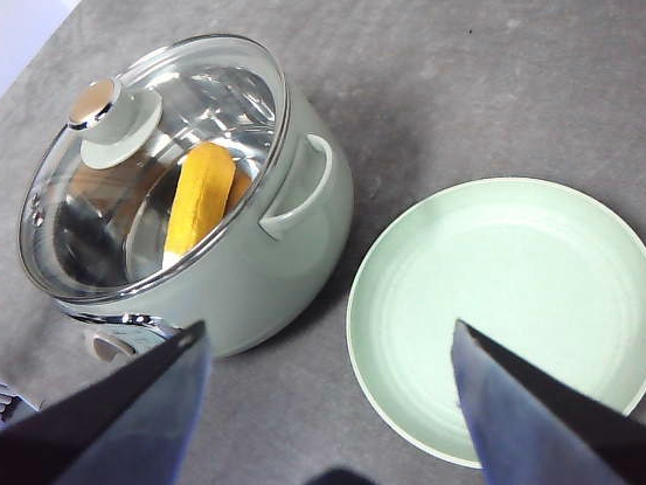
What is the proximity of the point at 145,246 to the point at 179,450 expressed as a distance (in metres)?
0.384

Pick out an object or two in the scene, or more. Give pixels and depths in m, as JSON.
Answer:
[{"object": "lid", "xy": [125, 187], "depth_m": 0.482}]

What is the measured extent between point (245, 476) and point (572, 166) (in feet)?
1.095

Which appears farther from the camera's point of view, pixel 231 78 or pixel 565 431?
pixel 231 78

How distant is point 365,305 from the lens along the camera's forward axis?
0.393 meters

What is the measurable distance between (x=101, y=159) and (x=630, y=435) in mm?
355

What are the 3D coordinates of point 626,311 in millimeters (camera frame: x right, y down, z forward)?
(185, 42, 321)

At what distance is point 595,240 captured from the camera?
0.346m

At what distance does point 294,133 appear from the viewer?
0.354 meters

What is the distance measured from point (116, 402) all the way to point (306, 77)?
21.33 inches

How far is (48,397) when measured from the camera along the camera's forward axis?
0.516 metres

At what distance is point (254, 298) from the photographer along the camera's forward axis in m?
0.367

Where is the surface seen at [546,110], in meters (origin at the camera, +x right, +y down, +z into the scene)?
(0.183, -0.108, 0.428)

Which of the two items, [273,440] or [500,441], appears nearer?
[500,441]

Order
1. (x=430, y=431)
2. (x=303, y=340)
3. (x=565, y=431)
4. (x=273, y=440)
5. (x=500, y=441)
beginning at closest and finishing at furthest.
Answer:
(x=565, y=431), (x=500, y=441), (x=430, y=431), (x=273, y=440), (x=303, y=340)

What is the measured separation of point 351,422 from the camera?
0.375 meters

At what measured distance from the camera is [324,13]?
0.635m

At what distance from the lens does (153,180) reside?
496 mm
